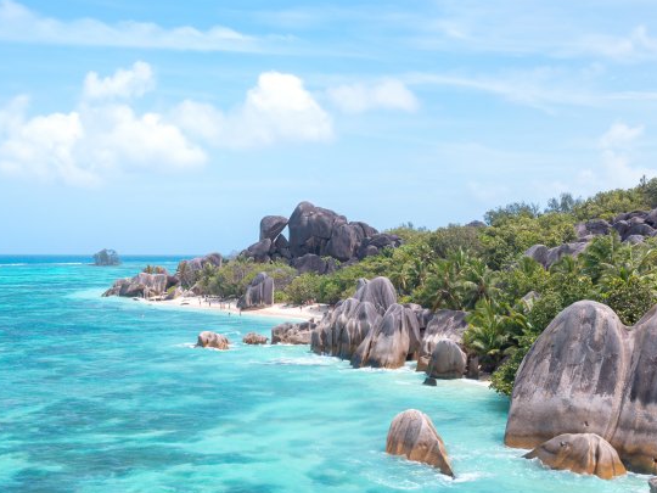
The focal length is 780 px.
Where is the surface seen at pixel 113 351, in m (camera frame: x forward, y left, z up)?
(56.55, 15.33, -7.55)

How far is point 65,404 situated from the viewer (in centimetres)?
3711

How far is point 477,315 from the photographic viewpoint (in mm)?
39950

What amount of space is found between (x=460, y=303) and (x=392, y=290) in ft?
23.5

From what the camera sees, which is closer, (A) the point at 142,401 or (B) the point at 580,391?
(B) the point at 580,391

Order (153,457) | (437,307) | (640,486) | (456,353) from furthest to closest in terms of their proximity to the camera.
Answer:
(437,307) → (456,353) → (153,457) → (640,486)

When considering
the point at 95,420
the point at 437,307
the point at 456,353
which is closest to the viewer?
the point at 95,420

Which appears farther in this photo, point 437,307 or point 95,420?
point 437,307

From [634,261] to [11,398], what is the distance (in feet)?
99.3

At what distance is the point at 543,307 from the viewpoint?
111 ft

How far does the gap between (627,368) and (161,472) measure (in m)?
15.1

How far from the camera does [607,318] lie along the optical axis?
963 inches

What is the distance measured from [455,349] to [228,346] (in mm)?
21868

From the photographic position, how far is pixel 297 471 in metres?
24.7

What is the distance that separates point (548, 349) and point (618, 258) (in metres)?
11.0

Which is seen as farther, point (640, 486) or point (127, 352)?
point (127, 352)

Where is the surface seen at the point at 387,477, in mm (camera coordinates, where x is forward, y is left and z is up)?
(23405, -1810, -7077)

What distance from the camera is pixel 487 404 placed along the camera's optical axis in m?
33.2

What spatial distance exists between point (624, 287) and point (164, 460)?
18.3m

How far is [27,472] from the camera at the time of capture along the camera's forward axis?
25.4 metres

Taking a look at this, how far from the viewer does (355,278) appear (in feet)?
253

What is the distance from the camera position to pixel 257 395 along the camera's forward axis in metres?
38.3

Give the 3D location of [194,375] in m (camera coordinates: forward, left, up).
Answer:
(44.87, 7.67, -7.43)
